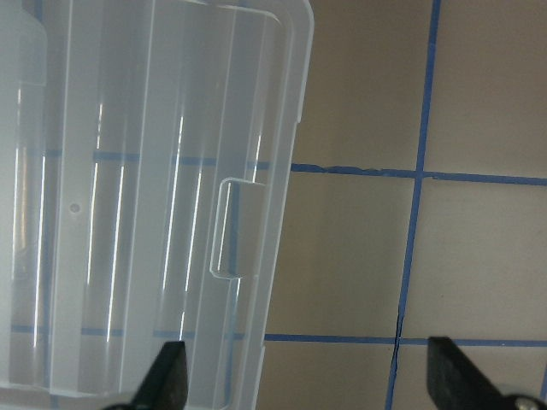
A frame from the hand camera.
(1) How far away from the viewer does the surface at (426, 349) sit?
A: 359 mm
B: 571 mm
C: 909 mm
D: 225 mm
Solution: B
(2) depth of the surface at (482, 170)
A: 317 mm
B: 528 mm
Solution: B
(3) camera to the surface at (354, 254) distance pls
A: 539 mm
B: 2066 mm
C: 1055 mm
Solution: A
